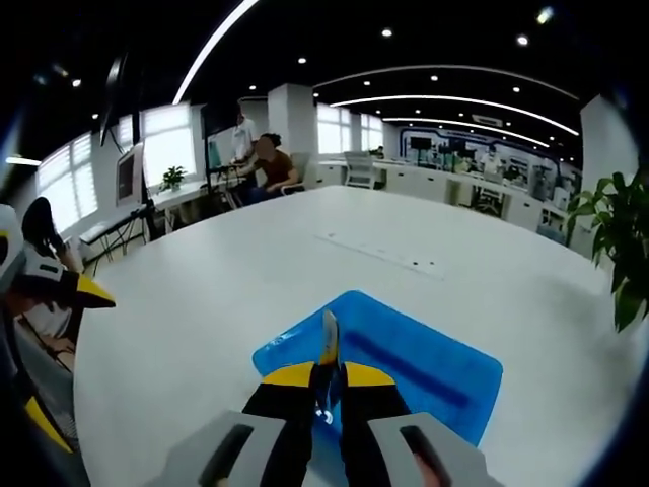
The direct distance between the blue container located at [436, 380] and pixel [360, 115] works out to 613 centimeters.
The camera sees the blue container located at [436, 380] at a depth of 16 centimeters.
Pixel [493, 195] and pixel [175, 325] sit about 460 centimeters from each other.
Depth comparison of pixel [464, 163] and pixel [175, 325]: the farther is pixel [464, 163].
